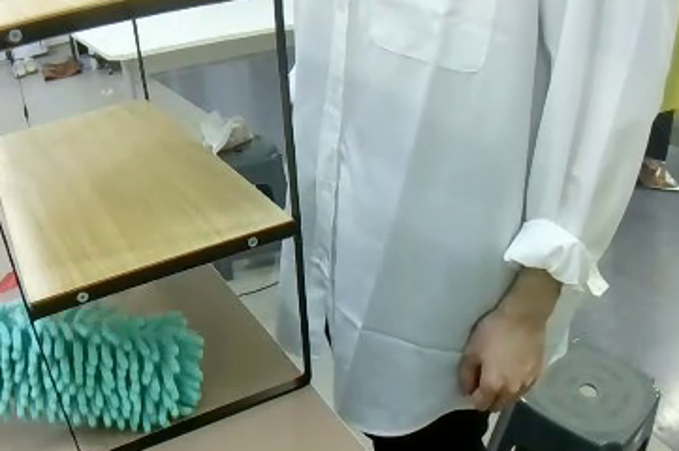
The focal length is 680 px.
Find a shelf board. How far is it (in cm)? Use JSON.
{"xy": [111, 202], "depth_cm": 55.3}
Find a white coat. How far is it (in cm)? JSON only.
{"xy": [488, 21], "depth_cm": 51.1}
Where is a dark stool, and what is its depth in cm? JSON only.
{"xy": [587, 418], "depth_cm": 109.8}
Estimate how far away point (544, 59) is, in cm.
51.9
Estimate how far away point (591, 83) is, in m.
0.487
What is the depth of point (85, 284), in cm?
45.0
